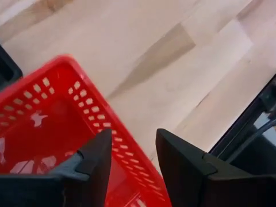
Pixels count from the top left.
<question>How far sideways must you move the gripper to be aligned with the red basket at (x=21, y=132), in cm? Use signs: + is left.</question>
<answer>9.4</answer>
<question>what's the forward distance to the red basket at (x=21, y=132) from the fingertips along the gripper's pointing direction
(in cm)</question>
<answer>4.3</answer>
